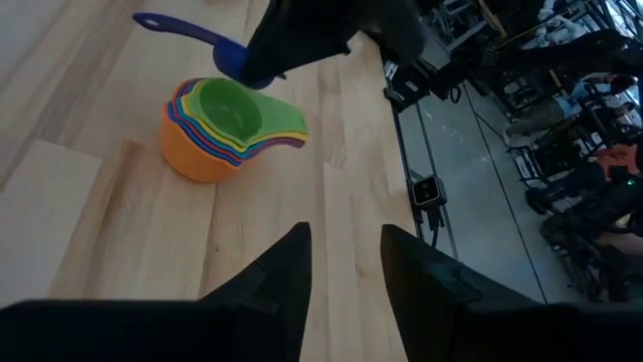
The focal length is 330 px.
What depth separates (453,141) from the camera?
355.1 centimetres

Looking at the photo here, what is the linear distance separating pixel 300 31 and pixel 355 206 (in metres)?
0.268

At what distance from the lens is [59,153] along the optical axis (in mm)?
234

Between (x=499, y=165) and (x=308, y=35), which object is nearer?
(x=308, y=35)

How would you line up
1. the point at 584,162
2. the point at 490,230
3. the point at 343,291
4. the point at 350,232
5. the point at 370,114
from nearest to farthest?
the point at 343,291 < the point at 350,232 < the point at 370,114 < the point at 490,230 < the point at 584,162

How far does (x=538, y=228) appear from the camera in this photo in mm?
4198

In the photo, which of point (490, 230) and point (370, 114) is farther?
point (490, 230)

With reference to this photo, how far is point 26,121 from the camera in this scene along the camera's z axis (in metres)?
0.228

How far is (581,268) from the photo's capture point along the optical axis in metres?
3.589

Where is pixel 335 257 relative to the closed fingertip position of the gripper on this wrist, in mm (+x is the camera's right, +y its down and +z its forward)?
(3, 66, 268)

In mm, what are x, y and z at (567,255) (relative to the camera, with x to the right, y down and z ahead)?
(2816, 828, 3724)

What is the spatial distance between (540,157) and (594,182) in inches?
28.14

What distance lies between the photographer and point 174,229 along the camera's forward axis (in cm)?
26.6

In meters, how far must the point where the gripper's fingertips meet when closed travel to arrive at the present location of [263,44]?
0.170

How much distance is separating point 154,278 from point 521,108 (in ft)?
18.408

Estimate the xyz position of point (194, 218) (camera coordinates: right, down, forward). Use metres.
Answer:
(-0.112, 0.030, 0.282)

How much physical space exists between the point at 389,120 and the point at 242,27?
1.052 feet

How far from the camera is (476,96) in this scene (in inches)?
199.87

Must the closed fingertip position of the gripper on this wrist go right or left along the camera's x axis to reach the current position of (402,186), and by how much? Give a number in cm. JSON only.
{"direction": "right", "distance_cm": 12.5}

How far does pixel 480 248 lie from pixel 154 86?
9.939ft

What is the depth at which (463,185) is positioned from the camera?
3198mm

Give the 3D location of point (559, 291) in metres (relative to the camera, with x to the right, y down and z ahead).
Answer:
(2.679, 1.216, 3.663)

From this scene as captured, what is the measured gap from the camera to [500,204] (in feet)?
12.124

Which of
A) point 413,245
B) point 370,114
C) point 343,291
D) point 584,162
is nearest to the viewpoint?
point 413,245

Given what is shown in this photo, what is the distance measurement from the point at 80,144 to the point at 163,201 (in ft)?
0.238

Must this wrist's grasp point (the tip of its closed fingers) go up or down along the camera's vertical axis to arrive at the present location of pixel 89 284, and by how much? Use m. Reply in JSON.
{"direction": "down", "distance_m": 0.047}

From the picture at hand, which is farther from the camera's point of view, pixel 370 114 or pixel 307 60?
pixel 370 114
